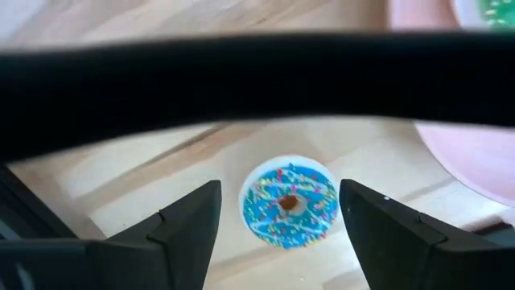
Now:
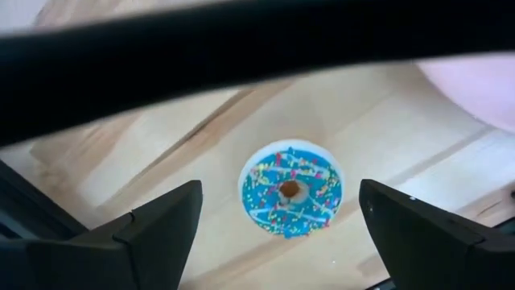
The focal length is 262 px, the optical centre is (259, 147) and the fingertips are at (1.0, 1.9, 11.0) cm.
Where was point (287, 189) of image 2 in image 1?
[286, 202]
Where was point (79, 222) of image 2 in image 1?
[53, 213]
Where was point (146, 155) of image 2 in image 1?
[141, 153]
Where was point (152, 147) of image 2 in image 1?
[148, 147]
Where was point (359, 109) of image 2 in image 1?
[352, 145]
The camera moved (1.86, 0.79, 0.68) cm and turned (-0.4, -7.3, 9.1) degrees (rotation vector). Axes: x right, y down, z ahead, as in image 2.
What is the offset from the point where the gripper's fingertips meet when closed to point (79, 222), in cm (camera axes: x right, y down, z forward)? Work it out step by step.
In image 1: (53, 213)
Lens distortion: small
With the camera's turn undone = (53, 213) rotated by (0.4, 7.3, -9.1) degrees = (114, 232)
Parallax in x = 114 − 79 = 35 px
Pixels from centre = 114 − 259 = -145 px
Depth = (focal length × move right − pixels from centre × move ahead) ÷ parallax = (262 × 1.86 − (-145) × 0.68) ÷ 35 = (487.32 − (-98.6)) ÷ 35 = 585.92 ÷ 35 = 16.7 cm
Right of the camera ≈ -11.7 cm
Down from the camera ≈ 4.8 cm
From the fingertips = (right, down, depth) − fingertips = (-11.7, 4.8, 16.7) − (1.0, 1.9, 11.0) = (-12.7, 2.9, 5.7) cm
If I closed now, would that point be between the fingertips? no
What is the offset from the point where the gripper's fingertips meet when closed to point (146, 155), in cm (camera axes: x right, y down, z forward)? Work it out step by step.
In image 1: (141, 153)
Lens distortion: small
With the camera's turn undone = (141, 153) rotated by (0.4, 7.3, -9.1) degrees = (181, 166)
Parallax in x = 181 − 146 = 35 px
Pixels from centre = 181 − 259 = -78 px
Depth = (focal length × move right − pixels from centre × move ahead) ÷ parallax = (262 × 1.86 − (-78) × 0.68) ÷ 35 = (487.32 − (-53.04)) ÷ 35 = 540.36 ÷ 35 = 15.4 cm
Right of the camera = (x − centre x) × depth ÷ focal length = (146 − 259) × 15.4 ÷ 262 = -6.6 cm
Down from the camera = (y − centre y) × depth ÷ focal length = (155 − 147) × 15.4 ÷ 262 = 0.5 cm
From the fingertips = (right, down, depth) − fingertips = (-6.6, 0.5, 15.4) − (1.0, 1.9, 11.0) = (-7.6, -1.4, 4.4) cm
If I closed now, would that point be between the fingertips? no
